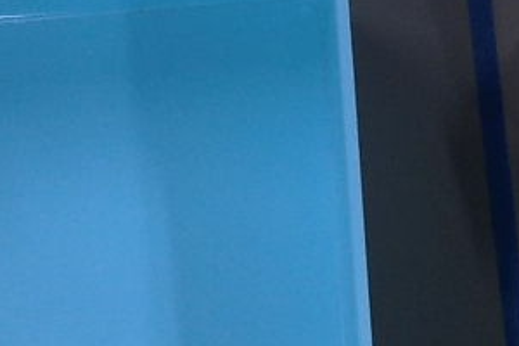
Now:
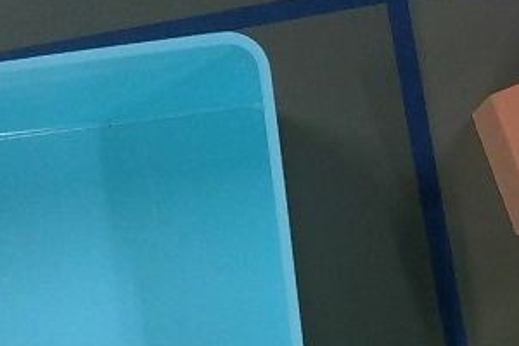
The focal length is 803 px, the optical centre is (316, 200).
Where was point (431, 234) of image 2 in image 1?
[489, 147]
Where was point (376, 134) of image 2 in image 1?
[435, 34]
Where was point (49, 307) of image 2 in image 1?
[68, 209]
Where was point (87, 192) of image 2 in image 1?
[113, 85]
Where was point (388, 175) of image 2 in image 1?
[446, 80]
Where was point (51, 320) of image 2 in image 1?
[70, 224]
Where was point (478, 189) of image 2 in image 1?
out of view
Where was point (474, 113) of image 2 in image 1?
out of view
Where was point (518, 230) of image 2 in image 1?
out of view
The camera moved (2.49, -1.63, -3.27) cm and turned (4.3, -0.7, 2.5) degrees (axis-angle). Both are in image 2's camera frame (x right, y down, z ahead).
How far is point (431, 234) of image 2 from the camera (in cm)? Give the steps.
Match in image 1: (489, 147)
Lens distortion: small
Without the rotation = (489, 147) rotated by (-4.3, 0.7, -2.5) degrees = (498, 200)
Disparity in x = 498 - 431 = 67 px
Pixels from centre = 498 - 316 = 182 px
Depth = (focal length · move right - pixels from centre · move ahead) / disparity = (803 · 2.49 - 182 · (-3.27)) / 67 = (1999.47 - (-595.14)) / 67 = 2594.61 / 67 = 38.7 cm
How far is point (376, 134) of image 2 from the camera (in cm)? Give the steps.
Match in image 1: (435, 34)
Lens distortion: small
Without the rotation = (435, 34) rotated by (-4.3, 0.7, -2.5) degrees = (437, 91)
Disparity in x = 437 - 376 = 61 px
Pixels from centre = 437 - 316 = 121 px
Depth = (focal length · move right - pixels from centre · move ahead) / disparity = (803 · 2.49 - 121 · (-3.27)) / 61 = (1999.47 - (-395.67)) / 61 = 2395.14 / 61 = 39.3 cm
